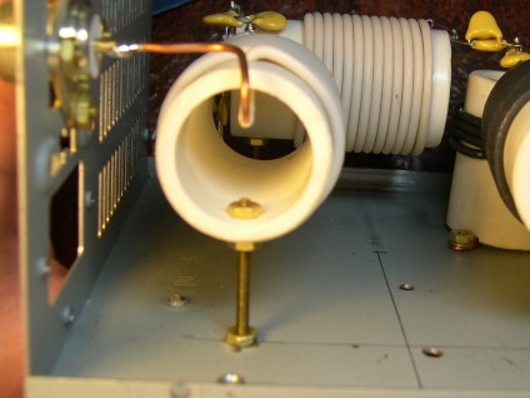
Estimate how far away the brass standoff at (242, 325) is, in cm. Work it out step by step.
Edges: (240, 243), (240, 349)
Physical size: about 2.2 cm
Apparent size = 349 - 243 = 106 px
Focal length: about 880 px
Distance = focal length * physical size / apparent size = 880 * 2.2 / 106 = 18.3 cm
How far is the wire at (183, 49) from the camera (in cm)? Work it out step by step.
Edges: (116, 46), (254, 122)
Physical size: about 2.9 cm
Apparent size = sqrt((254 - 116)^2 + (122 - 46)^2) = 158 px
Distance = focal length * physical size / apparent size = 880 * 2.9 / 158 = 16.2 cm
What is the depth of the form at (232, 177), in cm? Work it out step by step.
Edges: (249, 34), (249, 243)
Physical size: about 4.7 cm
Apparent size = 243 - 34 = 209 px
Distance = focal length * physical size / apparent size = 880 * 4.7 / 209 = 19.8 cm
